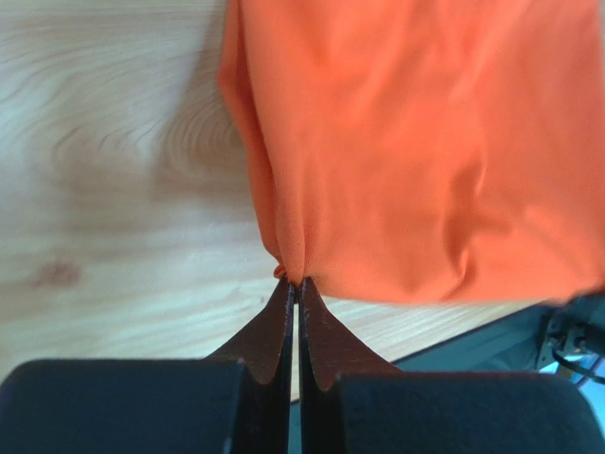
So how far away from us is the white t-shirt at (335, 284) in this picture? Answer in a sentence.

I can't find the white t-shirt in this picture.

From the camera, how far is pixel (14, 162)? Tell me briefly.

0.146 m or so.

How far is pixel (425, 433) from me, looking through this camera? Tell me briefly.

About 0.030 m from the camera.

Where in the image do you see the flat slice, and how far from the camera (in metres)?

The camera can't see the flat slice from here.

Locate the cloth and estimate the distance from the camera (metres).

(429, 151), 0.238 m

